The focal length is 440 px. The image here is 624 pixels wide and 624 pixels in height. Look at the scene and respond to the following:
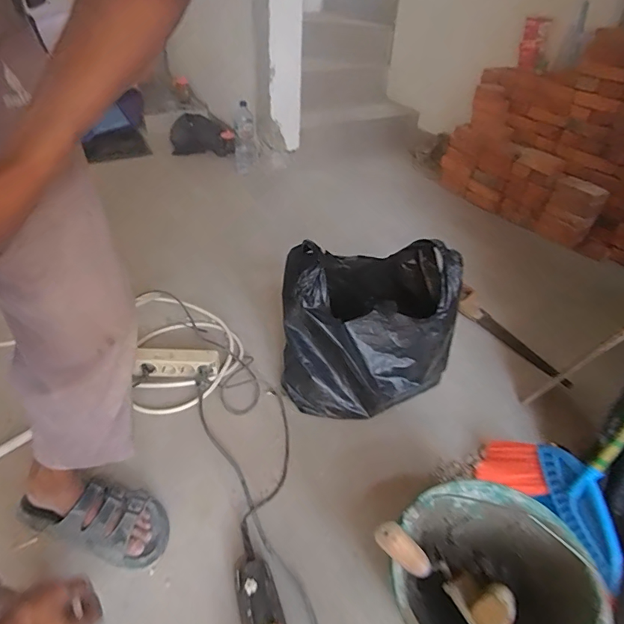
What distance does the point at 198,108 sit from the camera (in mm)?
2578

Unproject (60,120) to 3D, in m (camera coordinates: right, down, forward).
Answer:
(-0.191, -0.146, 0.339)

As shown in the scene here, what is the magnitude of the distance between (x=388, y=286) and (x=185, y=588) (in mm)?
733

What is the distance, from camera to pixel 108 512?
761 mm

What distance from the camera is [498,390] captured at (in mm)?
1112

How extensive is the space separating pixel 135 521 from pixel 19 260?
52.7cm

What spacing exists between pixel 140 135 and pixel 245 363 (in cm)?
192.2

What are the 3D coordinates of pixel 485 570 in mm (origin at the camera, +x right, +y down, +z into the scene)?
(281, 417, 718)

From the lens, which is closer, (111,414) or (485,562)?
(111,414)

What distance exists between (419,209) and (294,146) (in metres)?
0.685

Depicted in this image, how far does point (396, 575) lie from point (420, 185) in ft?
6.234

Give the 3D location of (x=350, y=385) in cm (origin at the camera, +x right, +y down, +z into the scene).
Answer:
(8.5, 16.3, 98.6)

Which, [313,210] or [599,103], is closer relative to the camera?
[599,103]

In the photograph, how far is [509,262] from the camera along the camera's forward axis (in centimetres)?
175.3

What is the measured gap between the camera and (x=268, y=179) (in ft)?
7.014

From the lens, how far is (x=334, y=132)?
94.07 inches

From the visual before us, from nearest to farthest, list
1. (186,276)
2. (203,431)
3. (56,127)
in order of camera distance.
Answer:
(56,127), (203,431), (186,276)

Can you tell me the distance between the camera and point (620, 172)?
155.4 cm

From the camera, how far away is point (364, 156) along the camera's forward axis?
2326mm

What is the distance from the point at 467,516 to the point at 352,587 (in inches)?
8.93

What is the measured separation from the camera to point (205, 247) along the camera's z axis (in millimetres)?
1615

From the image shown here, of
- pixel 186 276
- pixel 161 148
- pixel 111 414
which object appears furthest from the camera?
pixel 161 148

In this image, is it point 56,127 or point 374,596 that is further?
point 374,596
